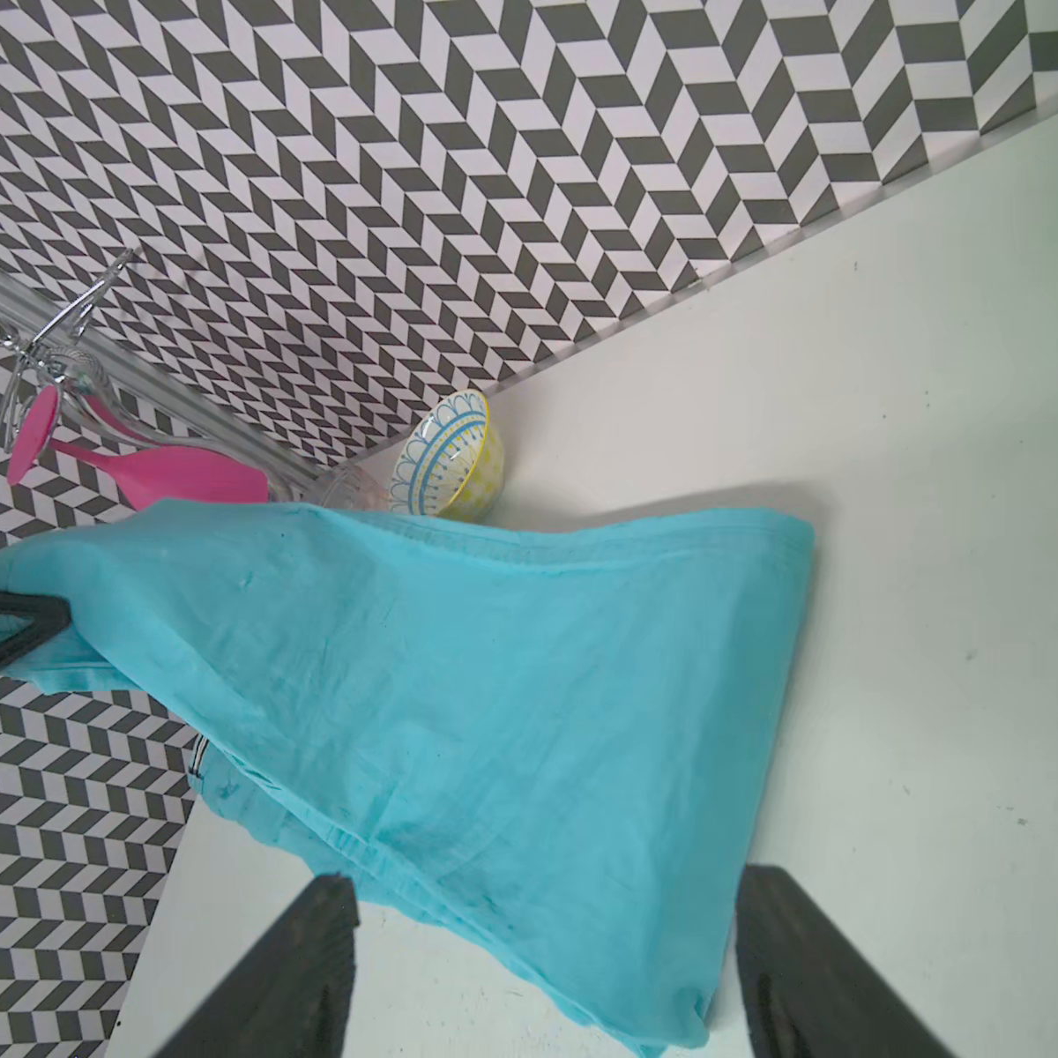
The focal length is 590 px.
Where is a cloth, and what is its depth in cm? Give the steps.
Location: (502, 707)
Edge pixels: (57, 636), (760, 795)
Size in pixels = sqrt((760 - 57)^2 + (795 - 636)^2) = 721 px
True size ≈ 38.0 cm
Depth = focal length * true size / size in pixels = 590 * 38.0 / 721 = 31.1 cm
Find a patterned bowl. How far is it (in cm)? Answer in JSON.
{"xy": [455, 438], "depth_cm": 50.4}
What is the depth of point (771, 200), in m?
0.380
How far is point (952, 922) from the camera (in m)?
0.202
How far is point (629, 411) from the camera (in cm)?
42.0
